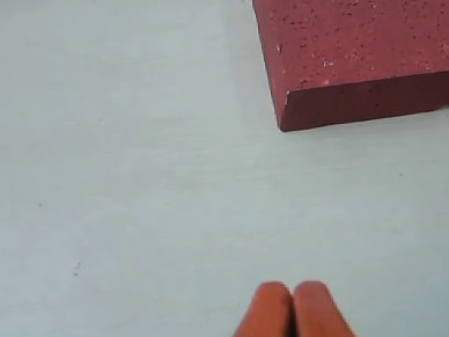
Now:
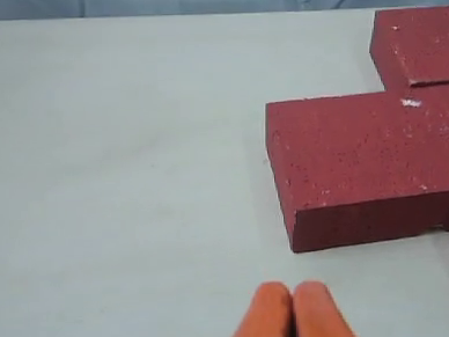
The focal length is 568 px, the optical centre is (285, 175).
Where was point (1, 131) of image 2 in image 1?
out of view
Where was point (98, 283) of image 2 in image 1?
[35, 167]
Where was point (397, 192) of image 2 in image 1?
[421, 66]
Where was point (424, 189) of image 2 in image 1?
out of view
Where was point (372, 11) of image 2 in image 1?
out of view
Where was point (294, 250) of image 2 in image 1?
[281, 129]
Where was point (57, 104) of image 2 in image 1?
out of view
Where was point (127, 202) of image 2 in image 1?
[65, 52]
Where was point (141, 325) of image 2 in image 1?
[94, 225]
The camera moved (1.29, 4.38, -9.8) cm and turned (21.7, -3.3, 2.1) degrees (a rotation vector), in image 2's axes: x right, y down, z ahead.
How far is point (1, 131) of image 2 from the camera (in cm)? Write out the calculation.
In image 1: out of view, so can't triangulate
Depth: about 50.2 cm
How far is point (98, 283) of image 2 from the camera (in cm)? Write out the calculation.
In image 1: (35, 167)
Lens distortion: small
Corrected for the turn = (35, 167) rotated by (-21.7, 3.3, -2.1) degrees = (61, 399)
Disparity in y = 399 - 283 = 116 px
Pixels from centre = 399 - 175 = 224 px
Depth = (focal length * move down - pixels from centre * move ahead) / disparity = (568 * 4.38 - 224 * (-9.8)) / 116 = (2487.84 - (-2195.2)) / 116 = 4683.04 / 116 = 40.4 cm
